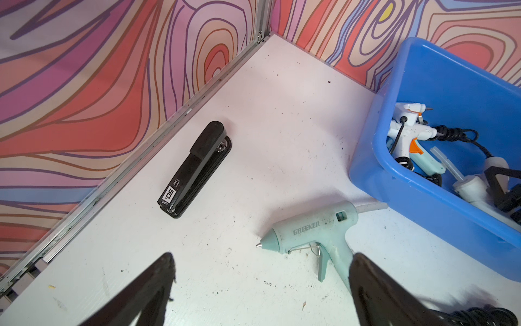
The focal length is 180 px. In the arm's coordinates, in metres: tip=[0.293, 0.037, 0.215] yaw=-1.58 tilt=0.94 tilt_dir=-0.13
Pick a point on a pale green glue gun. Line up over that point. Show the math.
Pale green glue gun: at (321, 226)
Going straight down, the gripper lands at: (240, 259)
Offset right in the picture ≈ 0.118 m
Offset up in the picture ≈ 0.040 m
Picture right, in the arm's axes = (cos(yaw), sin(yaw)) = (cos(-1.58), sin(-1.58)) = (-0.009, -1.000)
Picture up, in the arm's axes = (-sin(yaw), cos(yaw)) = (1.000, -0.009)
Move = offset right * picture right + offset up * picture up = 0.118 * (-0.009, -1.000) + 0.040 * (1.000, -0.009) = (0.039, -0.118) m
Goal = tip + move = (0.293, 0.037) + (0.039, -0.118) = (0.332, -0.081) m
Distance to move = sqrt(0.039^2 + (-0.118)^2) = 0.124 m
Lined up already (within 0.02 m)? 0.124 >= 0.02, so no
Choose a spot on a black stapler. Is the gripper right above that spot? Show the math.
Black stapler: at (210, 148)
Going straight down, the gripper lands at: (240, 259)
Offset right in the picture ≈ -0.055 m
Offset up in the picture ≈ 0.140 m
Picture right, in the arm's axes = (cos(yaw), sin(yaw)) = (cos(-1.58), sin(-1.58)) = (-0.009, -1.000)
Picture up, in the arm's axes = (-sin(yaw), cos(yaw)) = (1.000, -0.009)
Move = offset right * picture right + offset up * picture up = -0.055 * (-0.009, -1.000) + 0.140 * (1.000, -0.009) = (0.140, 0.054) m
Goal = tip + move = (0.293, 0.037) + (0.140, 0.054) = (0.433, 0.091) m
Distance to move = sqrt(0.140^2 + 0.054^2) = 0.150 m
Lined up (within 0.02 m)? 0.150 >= 0.02, so no
